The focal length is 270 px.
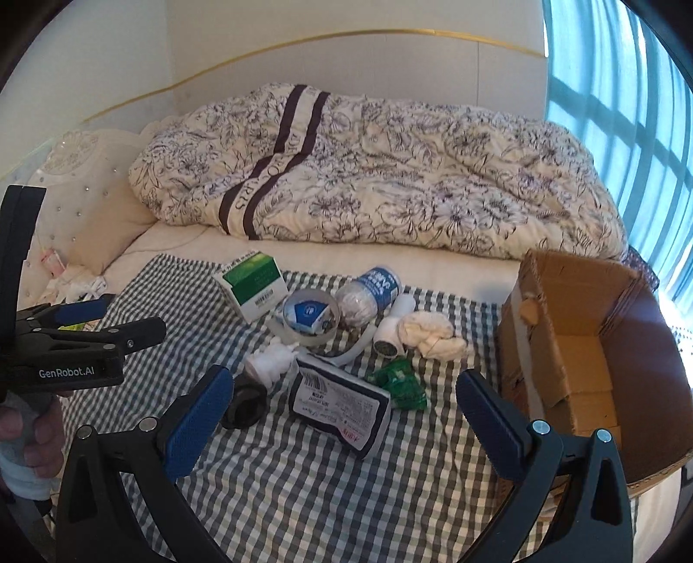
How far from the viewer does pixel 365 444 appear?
23.3cm

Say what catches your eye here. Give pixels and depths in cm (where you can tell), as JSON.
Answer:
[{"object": "open cardboard box", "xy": [575, 345]}, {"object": "dark-edged packet", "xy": [341, 407], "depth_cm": 26.2}, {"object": "green wrapper", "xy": [401, 383], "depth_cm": 28.4}, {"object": "crumpled white cloth", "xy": [429, 336], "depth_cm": 30.2}]

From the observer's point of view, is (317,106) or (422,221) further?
(317,106)

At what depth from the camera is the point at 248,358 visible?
309mm

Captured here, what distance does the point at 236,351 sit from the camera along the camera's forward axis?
361mm

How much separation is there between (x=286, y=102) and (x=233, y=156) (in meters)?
0.251

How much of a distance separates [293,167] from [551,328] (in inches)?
28.05

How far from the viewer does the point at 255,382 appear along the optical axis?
297 mm

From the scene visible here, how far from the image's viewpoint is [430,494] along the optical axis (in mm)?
207

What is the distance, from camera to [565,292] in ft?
0.844

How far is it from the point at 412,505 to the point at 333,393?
15.2 centimetres

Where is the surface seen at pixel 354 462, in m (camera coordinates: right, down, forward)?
(0.008, 0.183, 0.244)

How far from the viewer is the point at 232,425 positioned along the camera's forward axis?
0.881 ft

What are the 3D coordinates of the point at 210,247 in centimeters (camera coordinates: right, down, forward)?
(-34.0, -11.0, 60.4)

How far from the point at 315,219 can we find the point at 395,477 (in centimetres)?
46.8

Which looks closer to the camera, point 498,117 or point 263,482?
point 263,482

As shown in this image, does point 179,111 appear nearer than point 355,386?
No

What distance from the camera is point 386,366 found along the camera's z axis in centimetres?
32.4
